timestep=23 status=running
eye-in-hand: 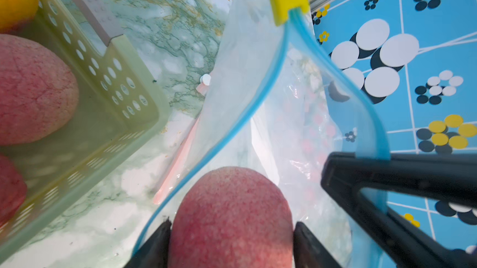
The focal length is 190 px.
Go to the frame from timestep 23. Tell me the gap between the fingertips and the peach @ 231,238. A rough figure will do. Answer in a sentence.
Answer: The gap from the gripper tips to the peach @ 231,238 is around 0.03 meters.
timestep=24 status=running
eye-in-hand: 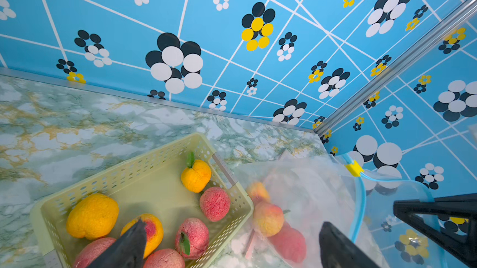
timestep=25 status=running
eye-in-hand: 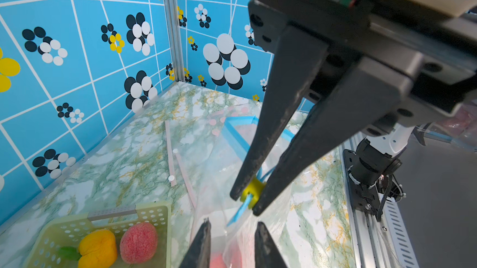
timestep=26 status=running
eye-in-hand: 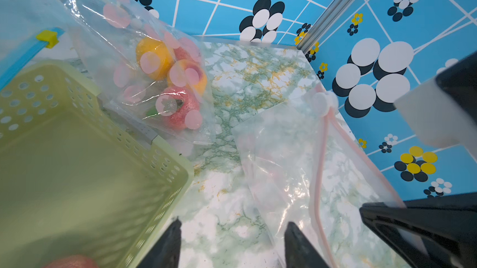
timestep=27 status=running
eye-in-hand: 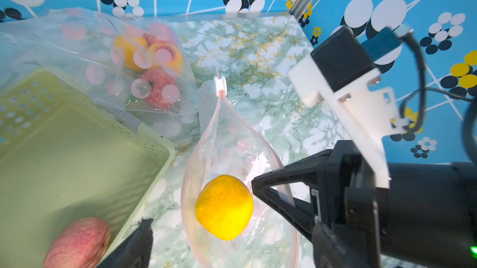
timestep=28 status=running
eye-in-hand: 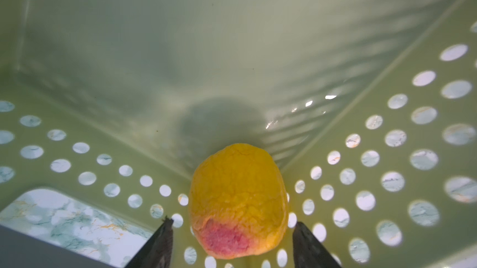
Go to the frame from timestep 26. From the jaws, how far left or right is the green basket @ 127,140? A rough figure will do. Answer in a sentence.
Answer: The side offset from the fingertips to the green basket @ 127,140 works out to 0.14 meters to the left.
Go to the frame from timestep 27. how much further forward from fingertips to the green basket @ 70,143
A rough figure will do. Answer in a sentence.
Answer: Depth-wise, along the approach, the green basket @ 70,143 lies in front of the fingers by 0.19 meters.
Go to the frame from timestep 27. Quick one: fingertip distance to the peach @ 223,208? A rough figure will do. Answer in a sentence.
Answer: The gap from the gripper tips to the peach @ 223,208 is around 0.09 meters.
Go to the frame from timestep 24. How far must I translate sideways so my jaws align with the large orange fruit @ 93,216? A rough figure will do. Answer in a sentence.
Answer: The sideways correction needed to align the end effector with the large orange fruit @ 93,216 is 0.21 meters to the left.
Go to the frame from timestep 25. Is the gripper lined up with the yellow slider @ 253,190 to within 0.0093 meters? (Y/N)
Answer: N.
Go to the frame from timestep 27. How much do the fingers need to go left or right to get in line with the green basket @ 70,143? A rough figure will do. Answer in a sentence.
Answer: Measured sideways from the fingers, the position of the green basket @ 70,143 is 0.25 meters to the left.
